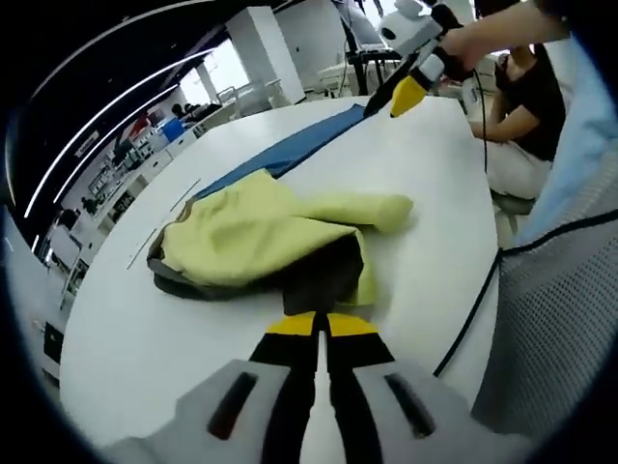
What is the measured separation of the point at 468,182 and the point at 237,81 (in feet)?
18.958

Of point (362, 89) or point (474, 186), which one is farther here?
point (362, 89)

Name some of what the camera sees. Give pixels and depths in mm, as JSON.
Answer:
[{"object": "sleeve-like lobe", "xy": [371, 209], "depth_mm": 172}]

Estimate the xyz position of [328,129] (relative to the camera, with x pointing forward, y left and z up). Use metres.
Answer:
(0.377, -0.020, 0.197)

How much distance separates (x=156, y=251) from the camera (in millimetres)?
272

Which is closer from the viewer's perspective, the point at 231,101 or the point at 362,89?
the point at 362,89

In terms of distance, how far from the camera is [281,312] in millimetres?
160

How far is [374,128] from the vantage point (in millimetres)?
339

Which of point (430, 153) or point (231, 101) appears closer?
point (430, 153)

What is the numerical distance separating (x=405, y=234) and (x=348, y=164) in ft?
0.466

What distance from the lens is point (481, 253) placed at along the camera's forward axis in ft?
0.445

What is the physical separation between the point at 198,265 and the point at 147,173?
2.230m

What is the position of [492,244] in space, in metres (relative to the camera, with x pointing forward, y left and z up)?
(0.136, -0.161, -0.016)

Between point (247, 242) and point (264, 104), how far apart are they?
8.954ft

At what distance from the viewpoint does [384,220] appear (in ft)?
0.559

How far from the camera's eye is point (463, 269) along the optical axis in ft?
0.442

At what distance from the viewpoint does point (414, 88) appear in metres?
0.154

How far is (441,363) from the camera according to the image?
0.096 m
